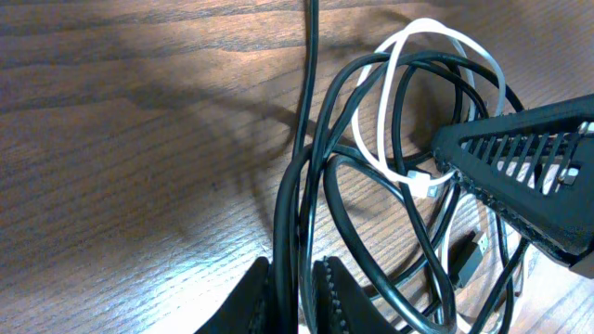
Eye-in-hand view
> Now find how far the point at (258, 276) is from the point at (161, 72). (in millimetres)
About 94 millimetres.
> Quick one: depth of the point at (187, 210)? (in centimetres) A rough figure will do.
About 13 centimetres.
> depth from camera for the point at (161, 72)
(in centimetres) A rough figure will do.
About 12 centimetres.
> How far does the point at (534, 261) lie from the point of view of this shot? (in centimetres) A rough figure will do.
About 23 centimetres.
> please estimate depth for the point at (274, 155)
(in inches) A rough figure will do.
About 6 inches.
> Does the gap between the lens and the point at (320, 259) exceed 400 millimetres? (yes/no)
No.
